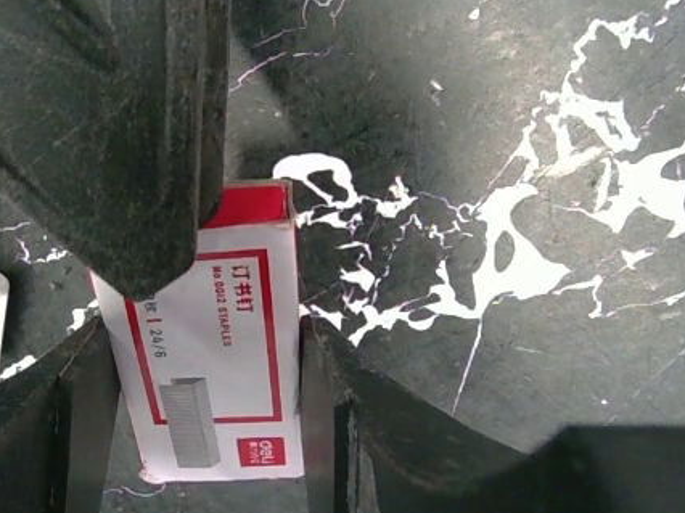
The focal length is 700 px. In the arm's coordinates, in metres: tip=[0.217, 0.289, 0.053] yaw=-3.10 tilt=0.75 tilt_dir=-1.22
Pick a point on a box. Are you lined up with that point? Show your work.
Box: at (205, 338)
Where the gripper would land if it went straight down: (205, 330)
Error right in the picture ≈ 0.006 m
Error up in the picture ≈ 0.003 m
Picture right, in the arm's axes = (cos(yaw), sin(yaw)) = (cos(-3.10), sin(-3.10)) = (-0.999, -0.042)
Picture up, in the arm's axes = (-sin(yaw), cos(yaw)) = (0.042, -0.999)
Move = error right × picture right + error up × picture up = 0.006 × (-0.999, -0.042) + 0.003 × (0.042, -0.999) = (-0.006, -0.003) m
New position = tip + move = (0.217, 0.289) + (-0.006, -0.003) = (0.211, 0.286) m
Length of the move = √((-0.006)² + (-0.003)²) = 0.007 m
Lined up (within 0.02 m)? 0.007 < 0.02, so yes
